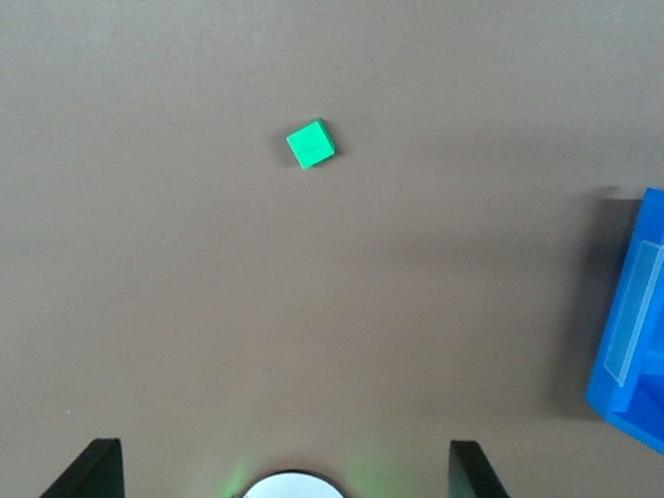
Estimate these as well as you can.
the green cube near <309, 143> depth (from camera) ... 53.5 cm
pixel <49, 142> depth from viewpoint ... 56.7 cm
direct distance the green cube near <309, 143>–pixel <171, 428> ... 38.9 cm
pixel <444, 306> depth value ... 59.7 cm
